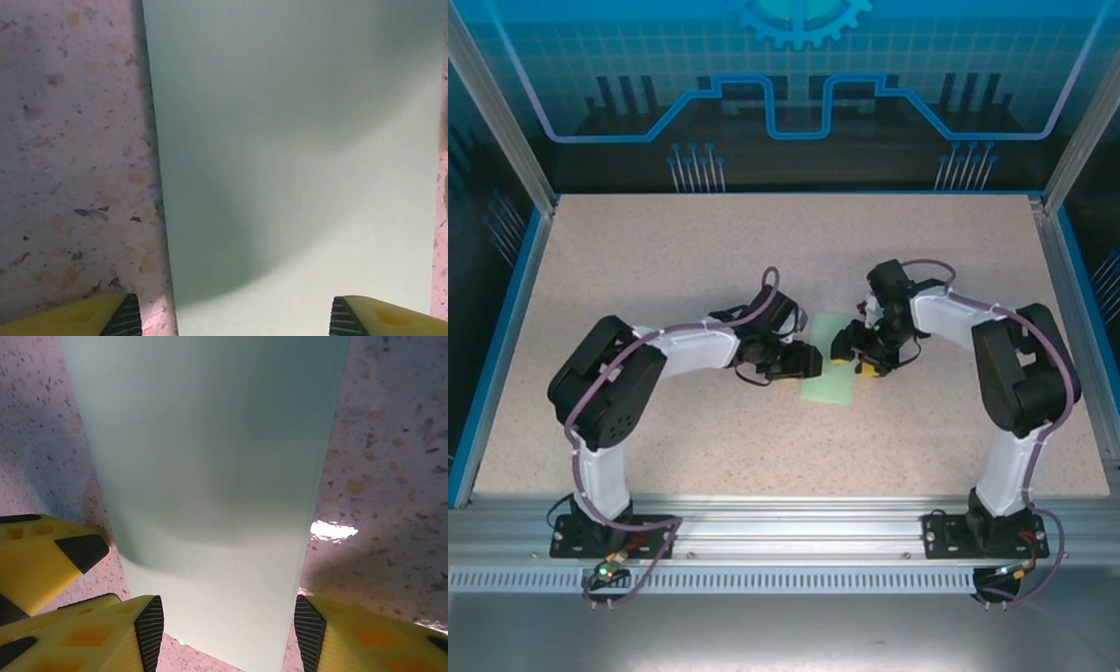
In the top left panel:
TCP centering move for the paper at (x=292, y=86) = Right 0.5 inches / up 1.5 inches.
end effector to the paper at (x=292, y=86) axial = 1.4 inches.
